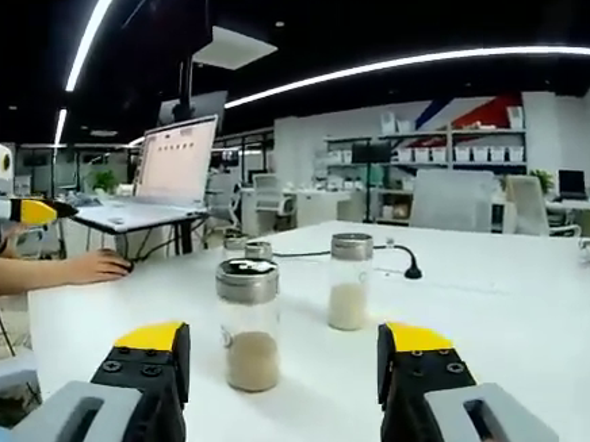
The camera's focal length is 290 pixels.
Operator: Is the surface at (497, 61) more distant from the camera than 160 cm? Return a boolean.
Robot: True
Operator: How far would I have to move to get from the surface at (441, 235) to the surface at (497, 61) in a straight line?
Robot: 446.0 cm.
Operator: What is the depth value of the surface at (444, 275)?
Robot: 54.4 cm.
